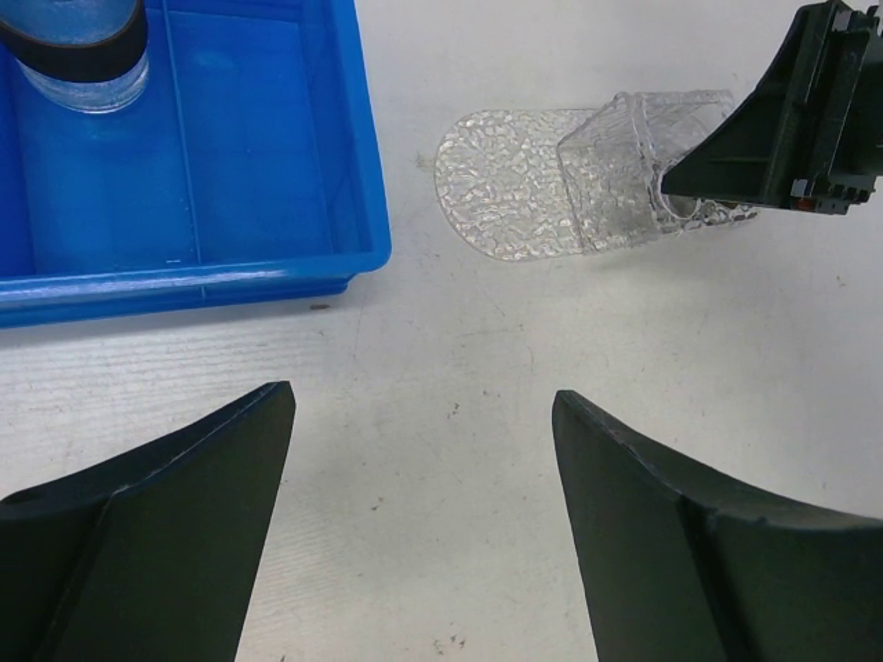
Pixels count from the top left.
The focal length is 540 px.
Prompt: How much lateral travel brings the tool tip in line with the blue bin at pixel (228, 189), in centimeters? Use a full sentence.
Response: Measured sideways from the fingers, the position of the blue bin is 13 centimeters left.

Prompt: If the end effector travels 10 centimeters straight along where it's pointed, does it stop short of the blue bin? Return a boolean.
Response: True

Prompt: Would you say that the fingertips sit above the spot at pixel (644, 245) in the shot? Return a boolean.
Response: False.

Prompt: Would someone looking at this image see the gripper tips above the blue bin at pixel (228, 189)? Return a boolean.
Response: False.

